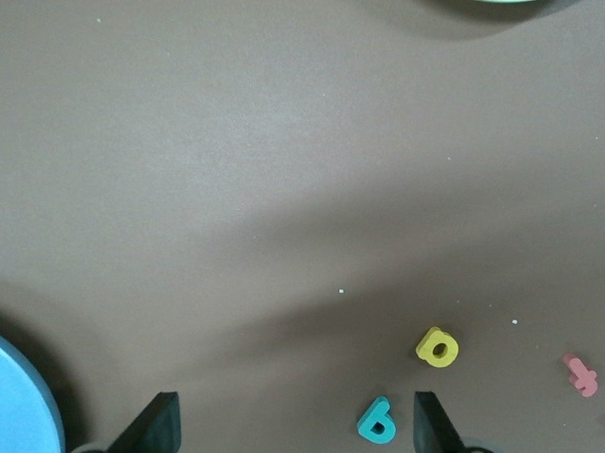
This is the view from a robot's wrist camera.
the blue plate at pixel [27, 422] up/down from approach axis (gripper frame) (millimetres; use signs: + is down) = 64
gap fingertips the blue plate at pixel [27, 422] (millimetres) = 224
